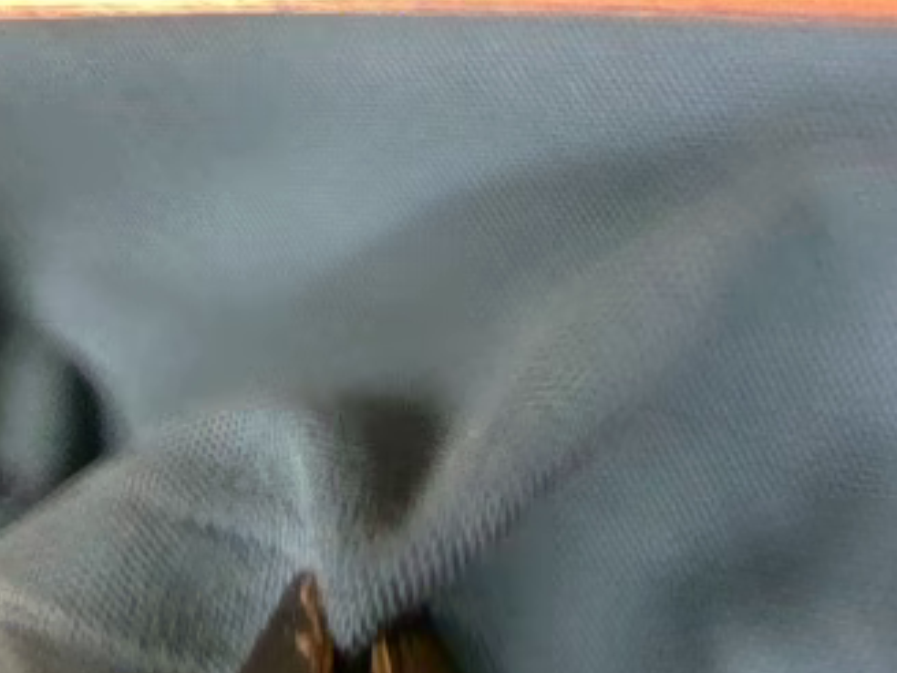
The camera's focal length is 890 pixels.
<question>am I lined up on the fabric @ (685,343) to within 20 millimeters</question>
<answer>nope</answer>
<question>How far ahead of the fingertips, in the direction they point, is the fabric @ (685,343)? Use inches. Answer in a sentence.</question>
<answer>Looking down the gripper's axis, the fingertips are behind the fabric @ (685,343) by 1.1 inches.</answer>
